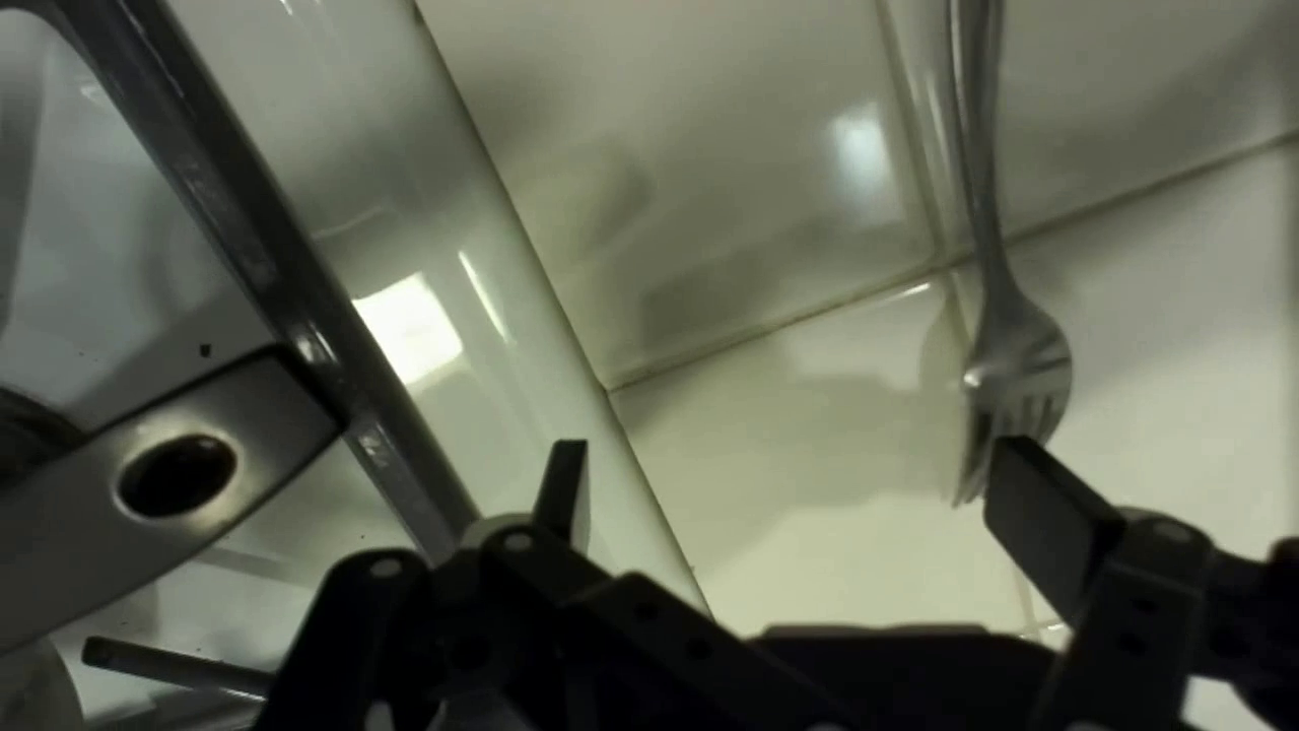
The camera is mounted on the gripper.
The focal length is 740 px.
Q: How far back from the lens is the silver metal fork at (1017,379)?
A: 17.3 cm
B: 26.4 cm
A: A: 17.3 cm
